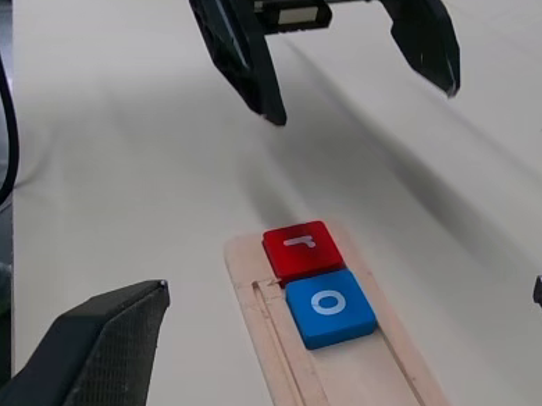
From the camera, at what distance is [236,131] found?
0.35 meters

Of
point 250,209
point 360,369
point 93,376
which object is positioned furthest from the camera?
point 250,209

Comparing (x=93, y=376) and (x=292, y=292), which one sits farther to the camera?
(x=292, y=292)

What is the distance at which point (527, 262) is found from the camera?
10.07 inches

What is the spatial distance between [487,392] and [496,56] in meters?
0.31

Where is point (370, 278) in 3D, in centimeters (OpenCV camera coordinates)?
(4.6, 3.5, 25.1)

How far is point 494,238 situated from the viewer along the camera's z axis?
10.58 inches

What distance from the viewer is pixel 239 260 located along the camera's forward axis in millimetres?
262

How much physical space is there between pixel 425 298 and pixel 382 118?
0.507 ft

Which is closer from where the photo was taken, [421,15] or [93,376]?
[93,376]

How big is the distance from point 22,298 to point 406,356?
0.572 ft

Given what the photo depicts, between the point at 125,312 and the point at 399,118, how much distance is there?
30.5 centimetres

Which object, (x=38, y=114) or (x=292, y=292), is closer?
(x=292, y=292)

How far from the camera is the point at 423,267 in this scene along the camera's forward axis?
10.05 inches

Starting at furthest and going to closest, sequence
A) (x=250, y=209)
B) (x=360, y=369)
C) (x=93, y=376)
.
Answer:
(x=250, y=209)
(x=360, y=369)
(x=93, y=376)

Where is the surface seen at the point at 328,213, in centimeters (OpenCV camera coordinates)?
(3.1, 0.6, 29.0)

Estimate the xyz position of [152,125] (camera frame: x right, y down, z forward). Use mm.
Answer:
(-76, -49, 363)

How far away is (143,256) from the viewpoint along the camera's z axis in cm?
27.1

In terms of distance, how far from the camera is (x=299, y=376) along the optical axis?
0.21 m

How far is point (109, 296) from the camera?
90 mm

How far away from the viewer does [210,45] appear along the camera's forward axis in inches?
9.89

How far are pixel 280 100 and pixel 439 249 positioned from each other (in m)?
0.11

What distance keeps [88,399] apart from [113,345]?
0.034 feet
